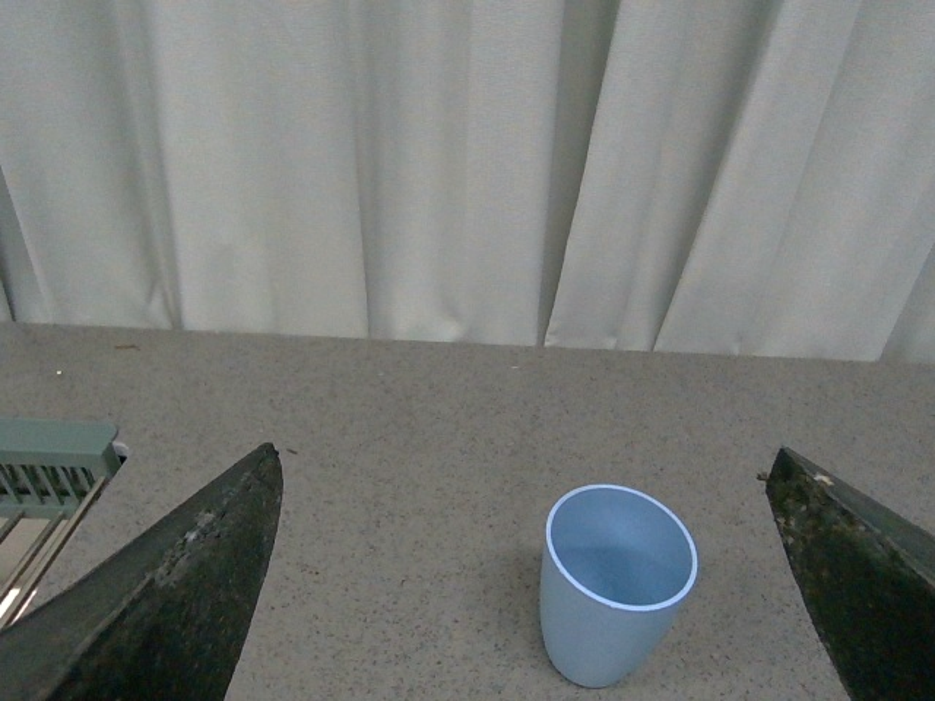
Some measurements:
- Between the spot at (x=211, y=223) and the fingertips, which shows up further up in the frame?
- The spot at (x=211, y=223)
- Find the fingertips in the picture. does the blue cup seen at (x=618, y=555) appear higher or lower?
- Lower
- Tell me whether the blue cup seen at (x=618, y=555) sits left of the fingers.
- No
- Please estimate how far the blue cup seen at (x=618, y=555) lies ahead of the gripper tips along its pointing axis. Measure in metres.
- 0.169 metres
